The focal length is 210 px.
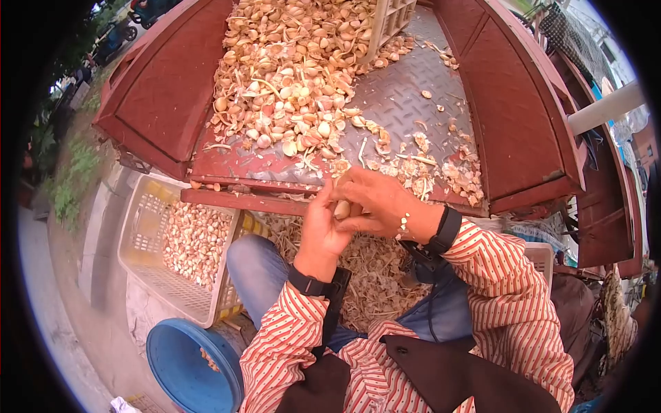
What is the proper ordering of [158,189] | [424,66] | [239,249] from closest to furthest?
1. [239,249]
2. [424,66]
3. [158,189]

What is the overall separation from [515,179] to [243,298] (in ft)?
1.87

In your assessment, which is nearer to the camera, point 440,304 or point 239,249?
point 440,304

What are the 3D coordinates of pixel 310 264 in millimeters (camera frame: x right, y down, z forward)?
(-43, 69, 273)

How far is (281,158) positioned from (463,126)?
41.7cm

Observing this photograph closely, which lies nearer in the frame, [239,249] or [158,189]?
[239,249]

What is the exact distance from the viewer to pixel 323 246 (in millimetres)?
276

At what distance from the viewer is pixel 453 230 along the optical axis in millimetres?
236

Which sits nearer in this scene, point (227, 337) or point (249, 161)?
point (249, 161)

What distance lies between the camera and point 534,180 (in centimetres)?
22.7

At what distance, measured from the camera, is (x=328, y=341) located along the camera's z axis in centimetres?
37.1

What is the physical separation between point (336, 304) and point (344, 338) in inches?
5.47

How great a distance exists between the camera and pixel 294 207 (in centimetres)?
35.7

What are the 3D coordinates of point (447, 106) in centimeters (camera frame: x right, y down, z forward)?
(25.3, -25.9, 42.7)

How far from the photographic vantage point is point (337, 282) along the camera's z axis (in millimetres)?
298

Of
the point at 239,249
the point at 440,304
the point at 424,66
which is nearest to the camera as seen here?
the point at 440,304

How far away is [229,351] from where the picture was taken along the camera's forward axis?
418mm

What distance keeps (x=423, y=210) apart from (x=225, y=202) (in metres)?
0.33

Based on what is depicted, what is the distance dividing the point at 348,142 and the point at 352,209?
147mm

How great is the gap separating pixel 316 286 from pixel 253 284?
0.591ft

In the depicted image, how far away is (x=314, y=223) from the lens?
0.28 meters

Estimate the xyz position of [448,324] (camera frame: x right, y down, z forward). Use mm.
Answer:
(192, 207, 313)

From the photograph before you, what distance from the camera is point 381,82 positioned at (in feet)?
1.42
